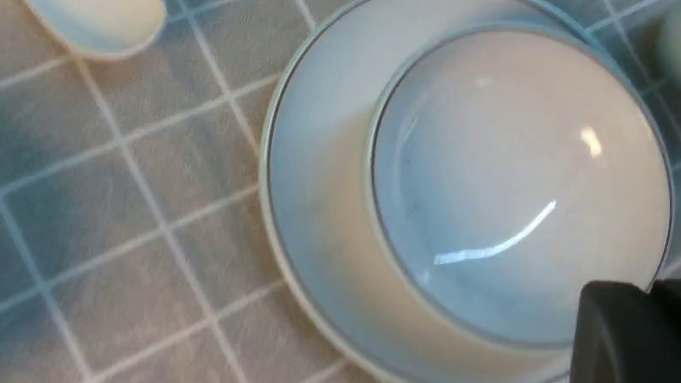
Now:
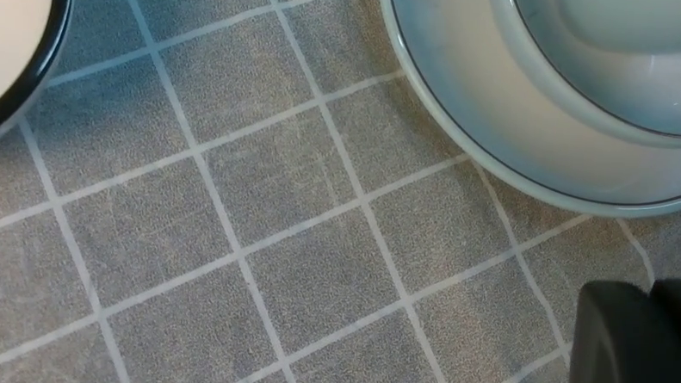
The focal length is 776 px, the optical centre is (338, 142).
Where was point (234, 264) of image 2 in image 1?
out of view
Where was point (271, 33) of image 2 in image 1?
[161, 258]
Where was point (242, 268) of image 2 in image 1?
out of view
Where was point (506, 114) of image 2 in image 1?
[391, 313]
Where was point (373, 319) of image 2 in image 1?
out of view
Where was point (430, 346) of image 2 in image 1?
out of view
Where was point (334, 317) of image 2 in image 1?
out of view
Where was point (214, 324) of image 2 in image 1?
out of view
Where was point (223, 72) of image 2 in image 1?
[115, 302]
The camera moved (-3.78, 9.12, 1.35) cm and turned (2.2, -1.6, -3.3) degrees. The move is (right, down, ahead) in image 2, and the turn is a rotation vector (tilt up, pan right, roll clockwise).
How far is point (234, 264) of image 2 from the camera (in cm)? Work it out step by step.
In image 1: out of view, so can't triangulate
Depth by eye ~ 26.3 cm
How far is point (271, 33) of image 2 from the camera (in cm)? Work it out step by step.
In image 1: (161, 258)
Lens distortion: small
With the camera's turn undone = (161, 258) rotated by (-2.2, 1.6, 3.3) degrees = (175, 278)
Shift in y = 278 - 33 = 245 px
Pixels from centre = 278 - 142 = 136 px
Depth = (focal length * move down - pixels from centre * move ahead) / shift = (776 * 9.12 - 136 * 1.35) / 245 = (7077.12 - 183.6) / 245 = 6893.52 / 245 = 28.1 cm
